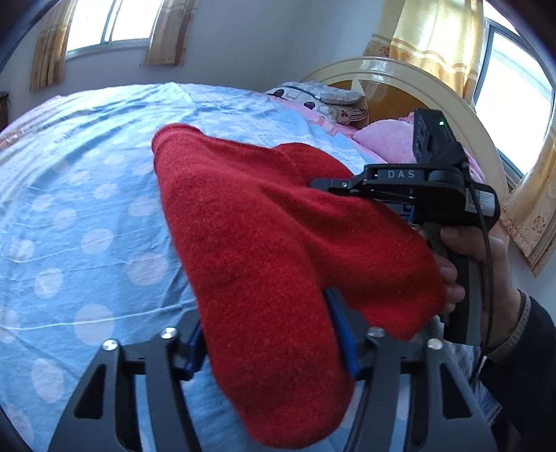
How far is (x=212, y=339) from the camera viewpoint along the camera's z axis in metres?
0.074

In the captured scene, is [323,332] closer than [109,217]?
Yes

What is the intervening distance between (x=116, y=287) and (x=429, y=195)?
0.214m

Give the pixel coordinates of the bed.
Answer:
[70,216]

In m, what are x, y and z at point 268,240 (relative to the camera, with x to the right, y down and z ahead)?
(-0.001, 0.001, 0.092)

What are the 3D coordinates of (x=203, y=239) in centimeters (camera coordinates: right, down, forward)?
(-2.9, 0.1, 8.9)

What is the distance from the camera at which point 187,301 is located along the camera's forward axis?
0.123 m

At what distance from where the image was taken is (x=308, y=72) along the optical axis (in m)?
1.318

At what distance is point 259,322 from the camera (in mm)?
73

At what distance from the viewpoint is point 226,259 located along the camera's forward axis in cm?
8.4

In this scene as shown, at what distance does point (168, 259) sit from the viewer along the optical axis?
13.9 centimetres

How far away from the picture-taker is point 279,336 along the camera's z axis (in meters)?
0.071

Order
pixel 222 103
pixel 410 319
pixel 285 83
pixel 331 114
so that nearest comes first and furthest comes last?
pixel 410 319 → pixel 222 103 → pixel 331 114 → pixel 285 83

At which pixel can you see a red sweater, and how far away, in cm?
(264, 250), 8.8 cm

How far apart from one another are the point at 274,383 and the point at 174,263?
0.108m

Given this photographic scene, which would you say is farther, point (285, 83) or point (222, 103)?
point (285, 83)

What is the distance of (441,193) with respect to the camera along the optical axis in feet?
0.339

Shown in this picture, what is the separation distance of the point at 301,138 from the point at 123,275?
17.76 inches

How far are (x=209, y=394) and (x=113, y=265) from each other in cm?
10.5
